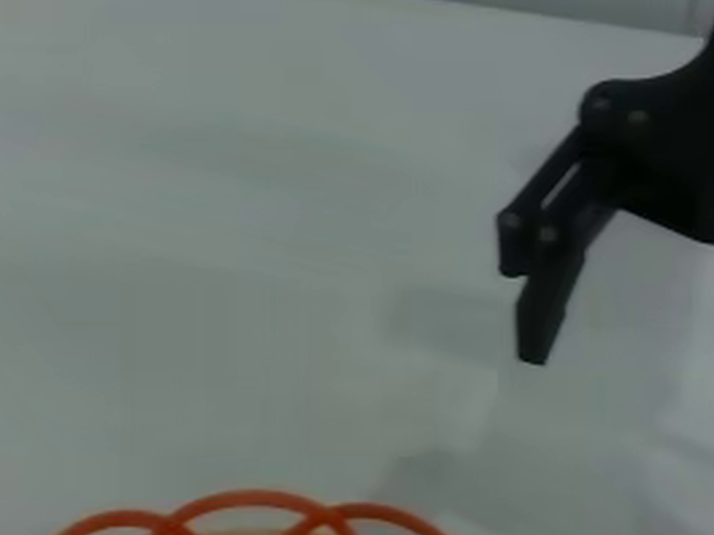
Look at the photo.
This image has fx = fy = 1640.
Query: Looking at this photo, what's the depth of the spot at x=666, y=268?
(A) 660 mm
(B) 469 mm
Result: (A)
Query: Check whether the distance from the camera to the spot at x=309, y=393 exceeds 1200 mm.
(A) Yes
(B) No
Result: (B)
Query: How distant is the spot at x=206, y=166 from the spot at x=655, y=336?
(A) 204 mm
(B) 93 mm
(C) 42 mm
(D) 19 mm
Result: (A)
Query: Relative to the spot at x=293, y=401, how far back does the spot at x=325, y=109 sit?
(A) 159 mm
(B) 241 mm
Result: (B)
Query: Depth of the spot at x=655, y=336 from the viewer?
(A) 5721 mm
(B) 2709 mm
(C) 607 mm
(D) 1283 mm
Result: (C)
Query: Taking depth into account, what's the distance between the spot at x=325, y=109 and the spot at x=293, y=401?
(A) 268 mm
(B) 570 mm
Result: (A)
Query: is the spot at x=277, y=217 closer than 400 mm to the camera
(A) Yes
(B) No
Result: (B)
